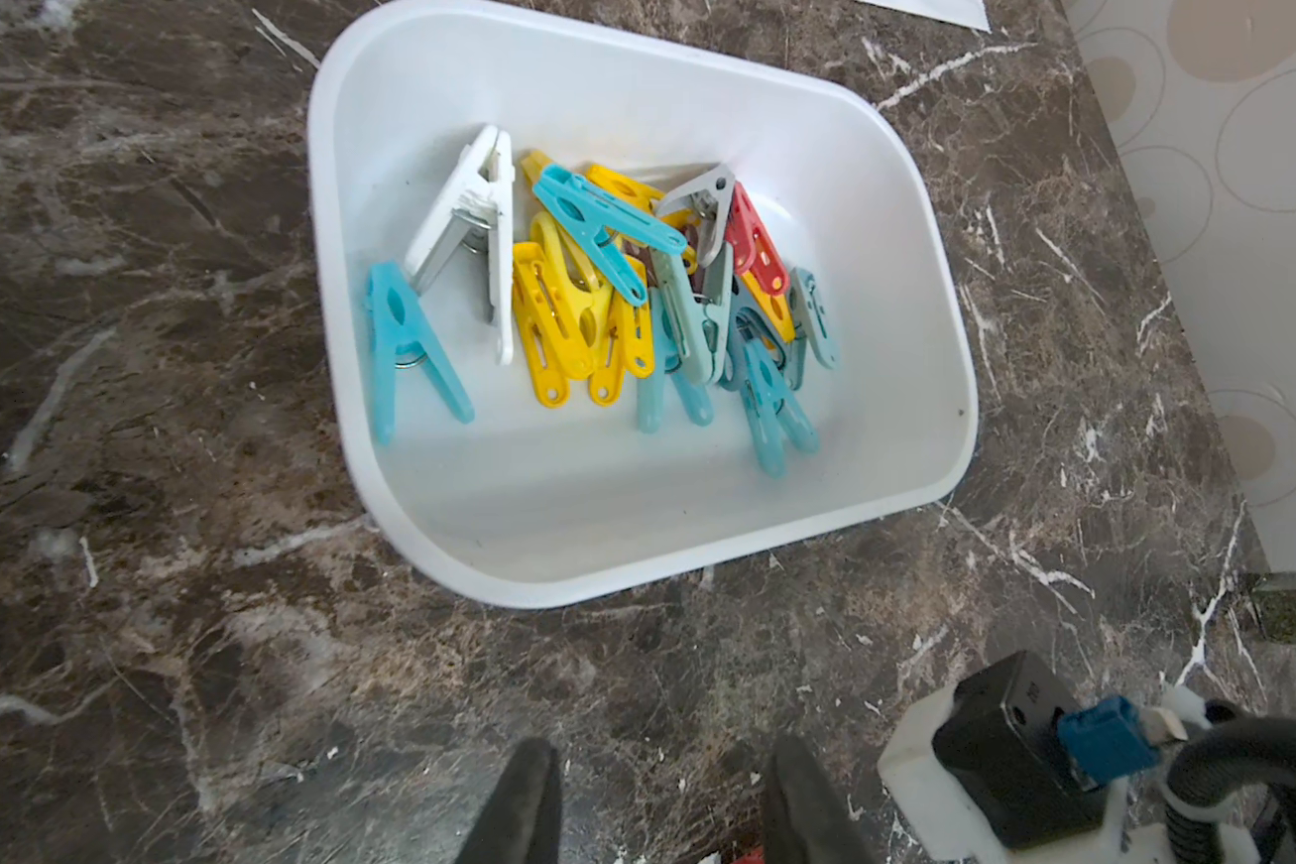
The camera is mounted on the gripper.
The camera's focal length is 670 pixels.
Query: Toward the red clothespin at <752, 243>: must the white storage box at <546, 508> shift left or right in the frame?
A) right B) left
Result: A
Query: For reaching the red clothespin, does the white storage box at <546, 508> go up or down in the picture?
A) down B) up
Result: B
Query: Would you say the white storage box at <546, 508> is wider than 8 centimetres?
A) Yes B) No
Result: A
